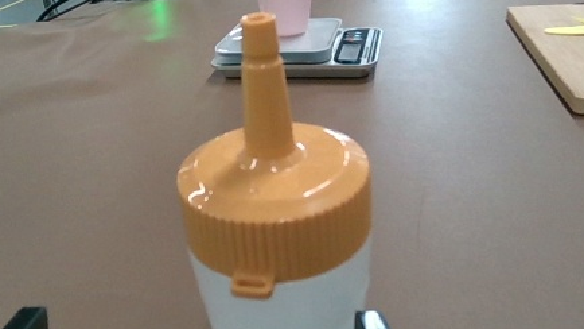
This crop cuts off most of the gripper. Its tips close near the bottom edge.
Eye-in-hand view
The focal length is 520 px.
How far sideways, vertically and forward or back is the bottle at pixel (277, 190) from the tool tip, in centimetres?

2.0 centimeters to the right, 5.0 centimeters up, 3.2 centimeters back

